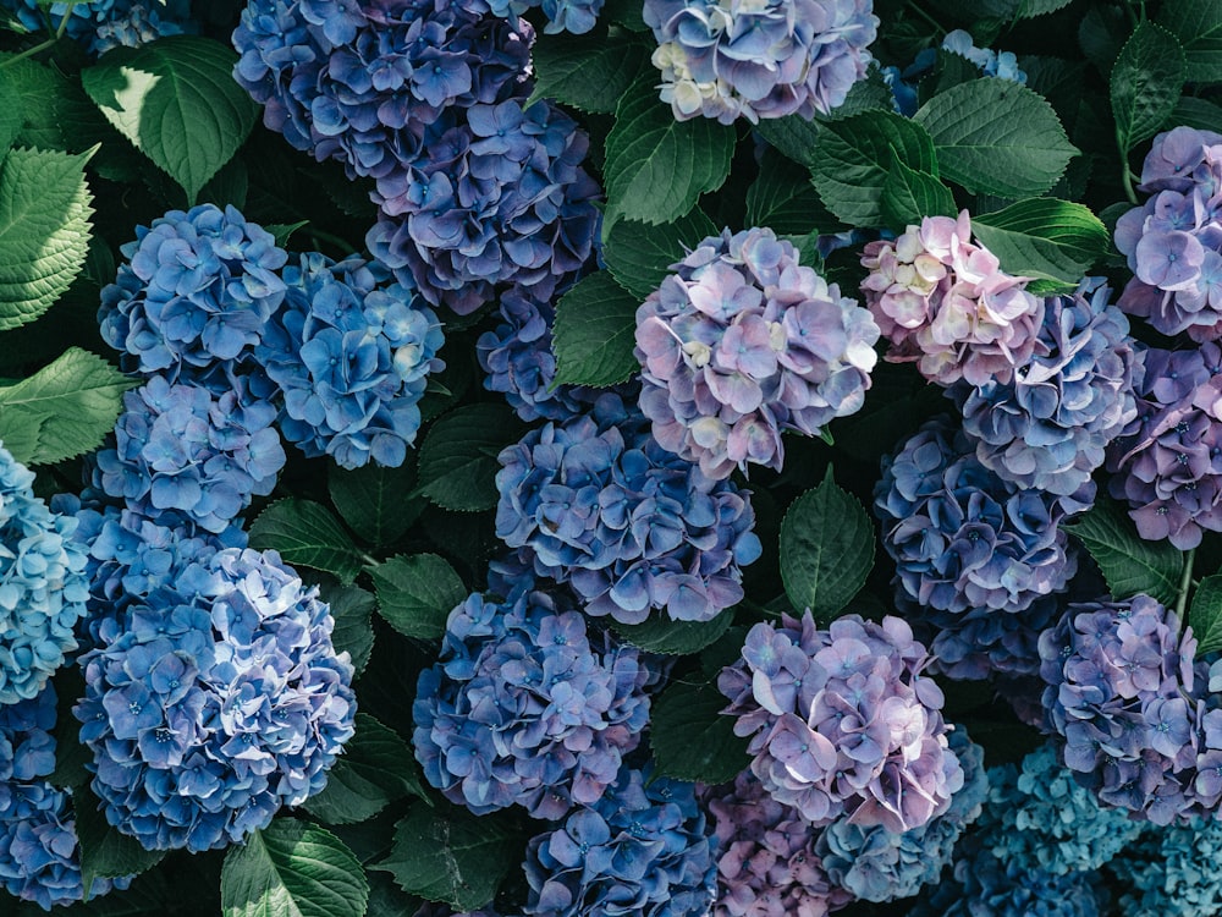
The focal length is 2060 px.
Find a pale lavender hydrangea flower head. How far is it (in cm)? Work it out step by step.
Pixel: (749, 351)
Edge pixels: (651, 419), (837, 290)
Size in pixels = sqrt((837 - 651)**2 + (419 - 290)**2) = 226 px
Real size ~ 13.5 cm
Depth = focal length * real size / size in pixels = 2060 * 13.5 / 226 = 123.1 cm
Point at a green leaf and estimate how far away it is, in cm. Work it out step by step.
Pixel: (175, 104)
Edge pixels: (103, 56), (238, 147)
Size in pixels = sqrt((238 - 103)**2 + (147 - 56)**2) = 163 px
Real size ~ 10.9 cm
Depth = focal length * real size / size in pixels = 2060 * 10.9 / 163 = 137.8 cm
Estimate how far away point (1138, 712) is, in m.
1.380
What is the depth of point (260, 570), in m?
1.334
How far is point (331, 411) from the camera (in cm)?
135.6
